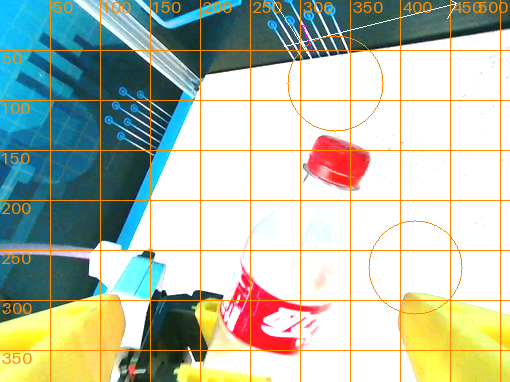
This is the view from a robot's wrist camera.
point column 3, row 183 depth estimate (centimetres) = 55.5
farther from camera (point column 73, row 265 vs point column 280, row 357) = point column 73, row 265
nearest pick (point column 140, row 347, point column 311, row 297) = point column 311, row 297
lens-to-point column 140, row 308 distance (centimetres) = 18.0
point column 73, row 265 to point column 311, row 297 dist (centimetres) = 65.8
